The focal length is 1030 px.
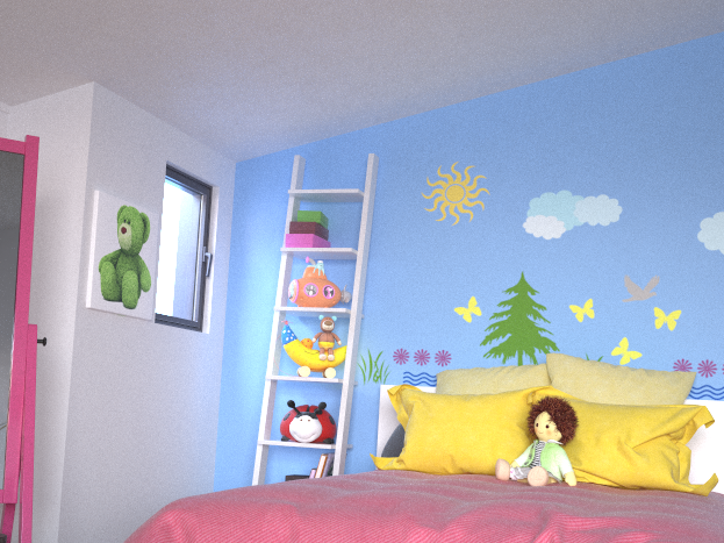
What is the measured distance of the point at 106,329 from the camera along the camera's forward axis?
396 cm

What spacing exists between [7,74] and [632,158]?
8.26 feet

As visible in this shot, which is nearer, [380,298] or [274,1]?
[274,1]

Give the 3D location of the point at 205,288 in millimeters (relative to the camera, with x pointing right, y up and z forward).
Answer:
(-728, -83, 4799)

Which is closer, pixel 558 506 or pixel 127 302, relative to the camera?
pixel 558 506

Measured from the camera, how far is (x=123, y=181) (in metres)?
4.08

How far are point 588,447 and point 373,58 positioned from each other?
1706mm

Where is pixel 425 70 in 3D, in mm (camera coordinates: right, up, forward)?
(263, 822, 4281)

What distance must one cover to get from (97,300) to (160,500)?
998 mm

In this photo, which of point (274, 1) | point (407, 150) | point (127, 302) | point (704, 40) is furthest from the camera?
point (407, 150)

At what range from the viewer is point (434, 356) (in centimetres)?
456

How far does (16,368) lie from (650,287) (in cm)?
256

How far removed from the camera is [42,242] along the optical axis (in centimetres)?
386

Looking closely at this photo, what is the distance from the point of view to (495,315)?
450 cm

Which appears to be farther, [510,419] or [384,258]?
[384,258]

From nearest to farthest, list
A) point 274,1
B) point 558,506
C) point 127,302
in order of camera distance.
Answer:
1. point 558,506
2. point 274,1
3. point 127,302

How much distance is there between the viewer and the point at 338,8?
11.9ft

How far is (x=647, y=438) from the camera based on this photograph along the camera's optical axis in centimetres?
355

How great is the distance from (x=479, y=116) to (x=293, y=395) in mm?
1526

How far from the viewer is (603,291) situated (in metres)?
4.37

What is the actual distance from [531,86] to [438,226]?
2.42ft

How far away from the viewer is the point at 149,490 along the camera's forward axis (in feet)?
14.0

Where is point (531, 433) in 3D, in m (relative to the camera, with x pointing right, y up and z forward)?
(0.60, -0.57, 3.61)
